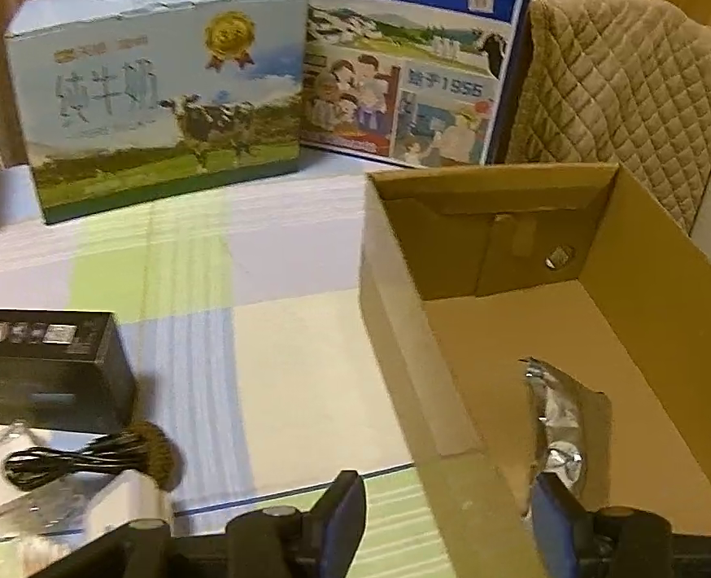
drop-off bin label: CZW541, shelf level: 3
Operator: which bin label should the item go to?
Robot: It should go to the bin labelled CZW541.
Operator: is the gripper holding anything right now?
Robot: No, the gripper fingers look open with nothing gripped between them.
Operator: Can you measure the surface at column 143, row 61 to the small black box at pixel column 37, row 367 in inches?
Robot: 11.3 in
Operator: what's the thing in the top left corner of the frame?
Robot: It's a milk carton box with a cow and a gold medal printed on it.
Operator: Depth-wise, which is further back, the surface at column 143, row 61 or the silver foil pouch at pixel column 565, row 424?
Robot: the surface at column 143, row 61
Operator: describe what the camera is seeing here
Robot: A table with a checked cloth holds an open cardboard box with a silver pouch inside, a black box, a coiled black cable and some small items at the left, and printed cartons at the back, with a quilted chair cover behind and dark gripper fingers at the bottom edge.
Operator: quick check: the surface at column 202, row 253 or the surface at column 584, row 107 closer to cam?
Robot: the surface at column 202, row 253
